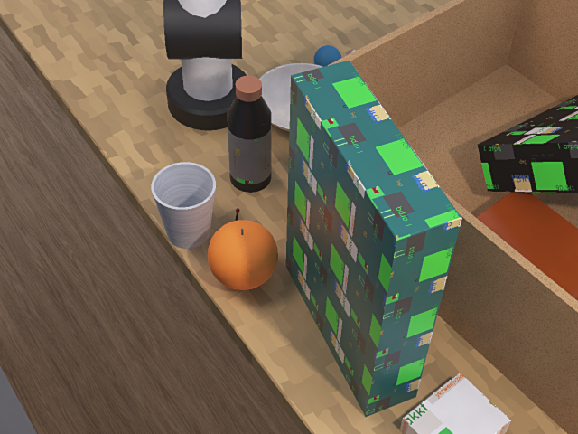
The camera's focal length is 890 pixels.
Input: What depth does the camera see the ball at (326, 55) at?
[A] 48.5 inches [B] 9.3 inches [C] 27.9 inches [D] 16.1 inches
Output: A
Input: Depth of the cup at (185, 193) from the viewer?
[A] 28.4 inches [B] 13.2 inches [C] 41.6 inches [D] 19.4 inches
Output: C
Input: Estimate the camera's range to pixel (144, 427).
[A] 153.1 inches [B] 33.6 inches [C] 71.7 inches [D] 326.9 inches
Output: C
Input: What distance separates pixel (144, 427) from pixel (215, 41)?
[A] 64.7 inches [B] 39.3 inches
Output: B
